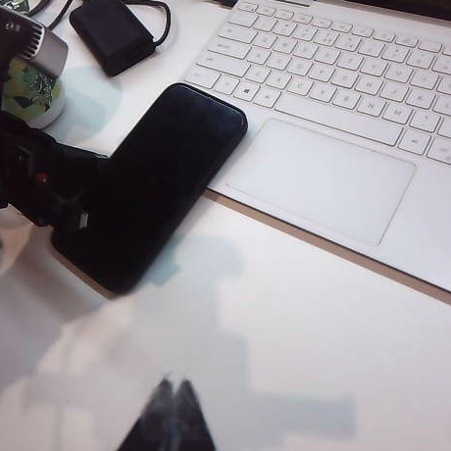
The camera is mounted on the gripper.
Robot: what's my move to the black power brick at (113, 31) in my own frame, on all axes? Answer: left by 9.3 cm; up by 0.9 cm; forward by 37.9 cm
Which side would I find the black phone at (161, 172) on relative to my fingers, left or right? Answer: left
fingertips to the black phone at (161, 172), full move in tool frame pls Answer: left by 3.6 cm; down by 6.5 cm; forward by 23.6 cm
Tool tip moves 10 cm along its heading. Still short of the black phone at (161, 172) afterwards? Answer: yes
